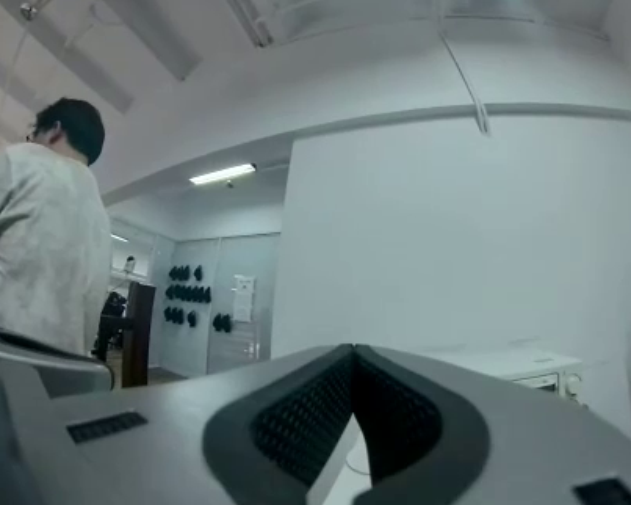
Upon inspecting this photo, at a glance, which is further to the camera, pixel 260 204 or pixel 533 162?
pixel 260 204

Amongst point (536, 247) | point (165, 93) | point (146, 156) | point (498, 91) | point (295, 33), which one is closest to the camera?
point (536, 247)

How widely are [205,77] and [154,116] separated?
29.44 inches

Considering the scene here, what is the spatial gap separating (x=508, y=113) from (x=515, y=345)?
108.6cm

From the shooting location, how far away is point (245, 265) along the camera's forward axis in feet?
11.829

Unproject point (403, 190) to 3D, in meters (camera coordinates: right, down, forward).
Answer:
(0.376, -0.268, 0.948)

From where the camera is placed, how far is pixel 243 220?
3.725m

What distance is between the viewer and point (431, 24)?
1.080 metres

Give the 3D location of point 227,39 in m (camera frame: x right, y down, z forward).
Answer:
(-0.966, -2.055, 1.806)

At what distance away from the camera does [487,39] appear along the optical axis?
34.74 inches

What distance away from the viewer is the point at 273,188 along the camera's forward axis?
3.418m

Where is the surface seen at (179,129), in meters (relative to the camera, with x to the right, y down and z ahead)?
(-1.193, -1.006, 1.769)

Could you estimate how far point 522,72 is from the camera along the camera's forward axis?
757 mm

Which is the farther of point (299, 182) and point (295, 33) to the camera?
point (295, 33)

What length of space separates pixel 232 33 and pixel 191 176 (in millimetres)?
1496

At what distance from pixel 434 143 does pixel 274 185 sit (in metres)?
2.768

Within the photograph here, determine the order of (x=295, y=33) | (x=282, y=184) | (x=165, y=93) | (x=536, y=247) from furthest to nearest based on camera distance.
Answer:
(x=282, y=184), (x=165, y=93), (x=295, y=33), (x=536, y=247)

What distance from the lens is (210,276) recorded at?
12.610 ft

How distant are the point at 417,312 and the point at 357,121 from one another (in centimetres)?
97.4

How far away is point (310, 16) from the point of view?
1522mm

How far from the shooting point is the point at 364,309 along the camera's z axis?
2.954 feet

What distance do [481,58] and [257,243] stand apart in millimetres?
3416

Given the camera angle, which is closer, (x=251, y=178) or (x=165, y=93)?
(x=165, y=93)
